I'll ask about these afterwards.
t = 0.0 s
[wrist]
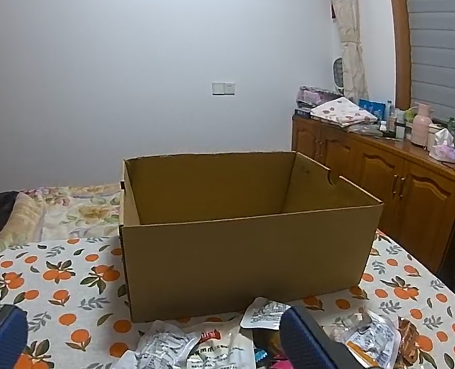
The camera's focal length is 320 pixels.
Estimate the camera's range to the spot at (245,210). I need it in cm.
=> 56.1 cm
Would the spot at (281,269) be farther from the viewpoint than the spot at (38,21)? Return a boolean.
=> false
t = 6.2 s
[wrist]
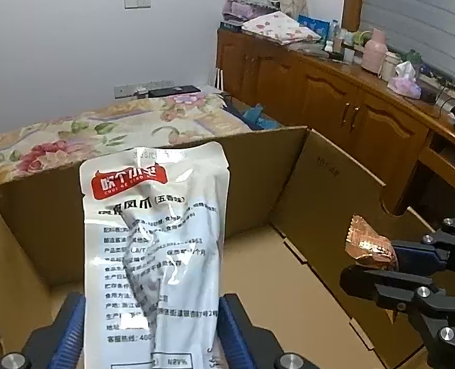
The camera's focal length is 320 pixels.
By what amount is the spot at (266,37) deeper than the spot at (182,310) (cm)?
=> 153.8 cm
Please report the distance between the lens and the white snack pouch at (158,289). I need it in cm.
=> 10.2 cm
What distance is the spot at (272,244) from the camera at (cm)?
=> 34.9 cm
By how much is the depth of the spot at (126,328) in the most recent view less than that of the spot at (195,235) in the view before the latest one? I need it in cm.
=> 18.7 cm
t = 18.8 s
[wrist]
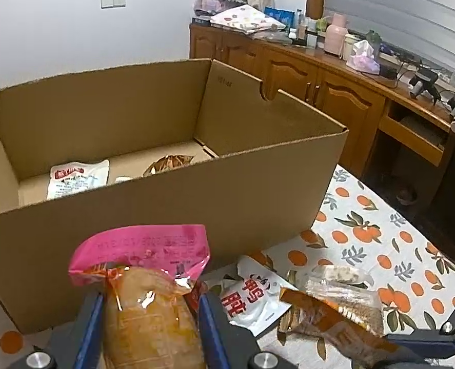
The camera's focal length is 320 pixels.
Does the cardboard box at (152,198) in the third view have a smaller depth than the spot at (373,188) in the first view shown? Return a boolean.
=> true
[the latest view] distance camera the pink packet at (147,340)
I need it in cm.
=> 9.0 cm
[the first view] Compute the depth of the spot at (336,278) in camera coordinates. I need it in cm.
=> 37.2 cm
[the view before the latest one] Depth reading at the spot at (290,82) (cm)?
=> 168.5 cm
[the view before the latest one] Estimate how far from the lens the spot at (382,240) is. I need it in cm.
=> 16.2 cm
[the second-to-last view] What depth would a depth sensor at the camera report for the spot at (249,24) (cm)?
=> 173.1 cm
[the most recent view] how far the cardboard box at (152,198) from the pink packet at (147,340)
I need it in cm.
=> 9.9 cm
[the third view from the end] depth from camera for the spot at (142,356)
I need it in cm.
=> 25.1 cm
